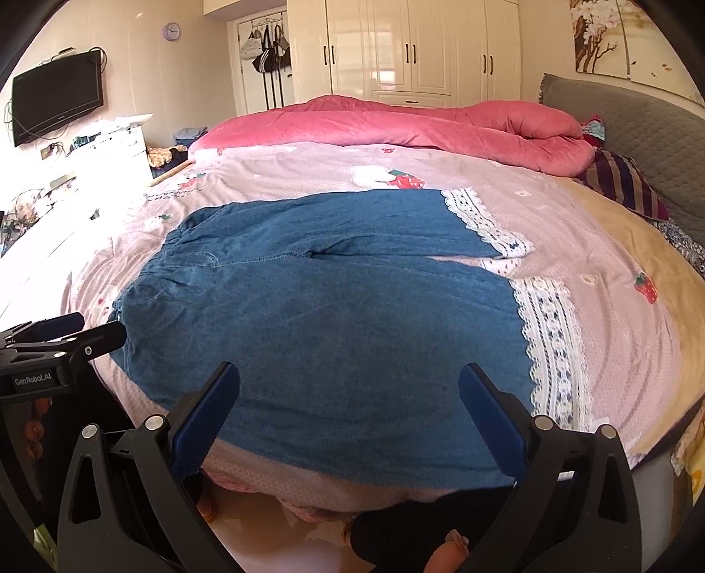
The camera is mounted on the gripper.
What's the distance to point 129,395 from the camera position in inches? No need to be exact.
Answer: From where the picture was taken, point 129,395 is about 8 inches away.
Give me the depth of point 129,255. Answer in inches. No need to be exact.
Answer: The image puts point 129,255 at a depth of 14 inches.
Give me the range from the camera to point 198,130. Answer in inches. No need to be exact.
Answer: The camera sees point 198,130 at a depth of 76 inches.
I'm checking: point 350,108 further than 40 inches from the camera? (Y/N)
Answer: Y
